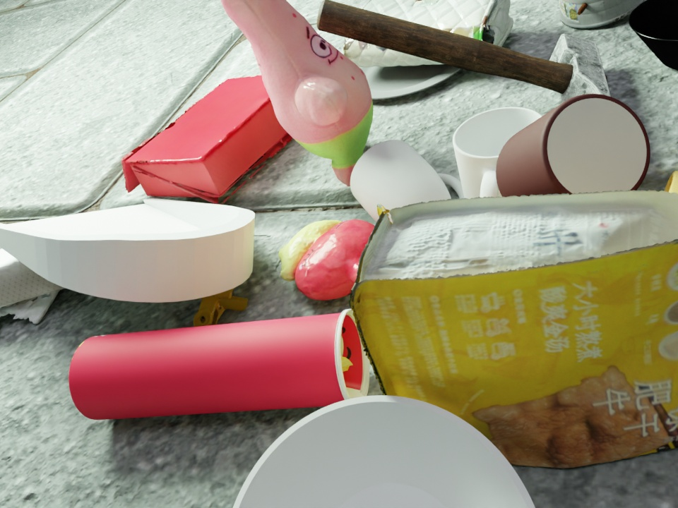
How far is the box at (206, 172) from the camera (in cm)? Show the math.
Edges: (157, 132), (245, 307)
Real size ~ 26.6 cm
Apparent size = sqrt((245 - 157)**2 + (307 - 132)**2) = 196 px
Focal length ~ 650 px
Distance from the camera = focal length * real size / apparent size = 650 * 26.6 / 196 = 88.2 cm
